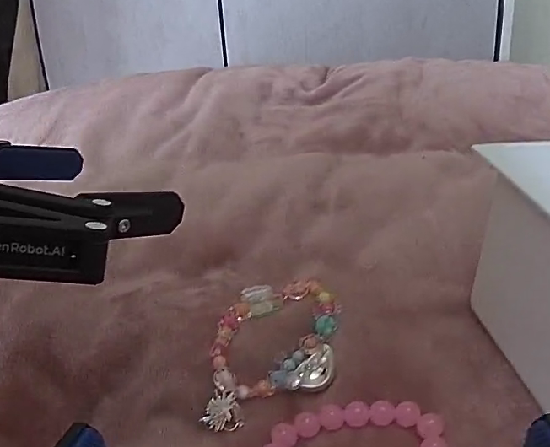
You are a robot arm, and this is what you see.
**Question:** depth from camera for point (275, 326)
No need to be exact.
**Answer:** 28 centimetres

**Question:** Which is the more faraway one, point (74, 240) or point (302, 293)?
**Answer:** Point (302, 293)

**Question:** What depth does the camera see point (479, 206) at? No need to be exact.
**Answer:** 35 centimetres

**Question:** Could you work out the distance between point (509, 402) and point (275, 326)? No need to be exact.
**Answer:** 13 centimetres

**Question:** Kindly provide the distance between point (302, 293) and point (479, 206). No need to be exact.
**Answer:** 15 centimetres

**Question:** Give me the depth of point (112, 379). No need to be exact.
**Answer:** 25 centimetres

